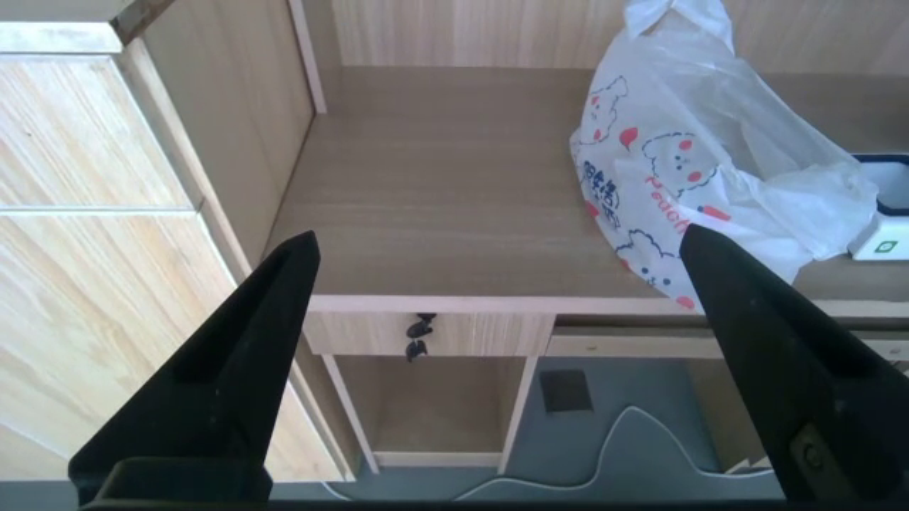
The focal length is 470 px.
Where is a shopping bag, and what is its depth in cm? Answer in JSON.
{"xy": [712, 156], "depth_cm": 38.2}
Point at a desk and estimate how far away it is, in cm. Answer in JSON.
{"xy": [425, 199], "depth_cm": 54.1}
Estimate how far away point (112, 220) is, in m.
0.388
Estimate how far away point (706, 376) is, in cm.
104.1
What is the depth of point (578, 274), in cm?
47.4
